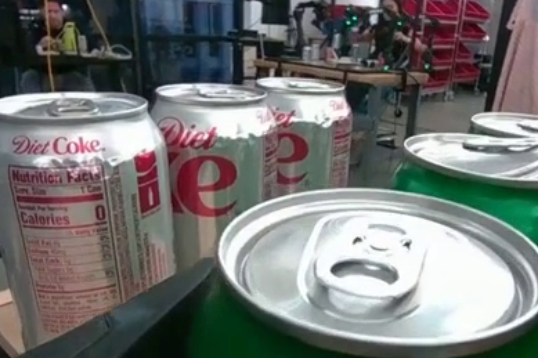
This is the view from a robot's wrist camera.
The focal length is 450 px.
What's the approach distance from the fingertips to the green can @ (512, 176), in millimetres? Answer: 23 millimeters
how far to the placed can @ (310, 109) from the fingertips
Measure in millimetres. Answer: 160 millimeters
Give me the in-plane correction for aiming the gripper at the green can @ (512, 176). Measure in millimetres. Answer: Right 39 millimeters, then up 19 millimeters
